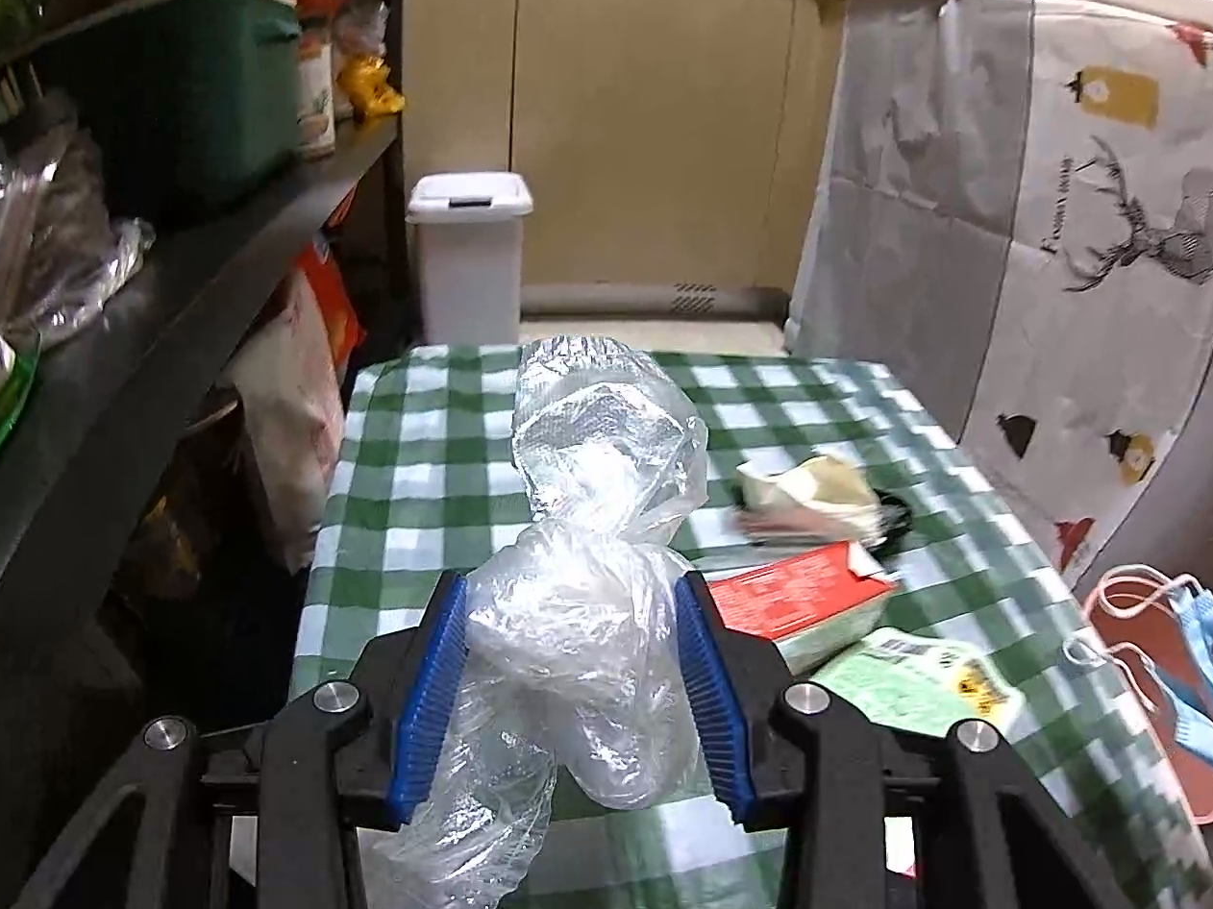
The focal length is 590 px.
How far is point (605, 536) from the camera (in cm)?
13.4
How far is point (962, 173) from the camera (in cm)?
63.0
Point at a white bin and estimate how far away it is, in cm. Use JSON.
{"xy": [464, 216], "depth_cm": 81.5}
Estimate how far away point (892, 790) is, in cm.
6.1
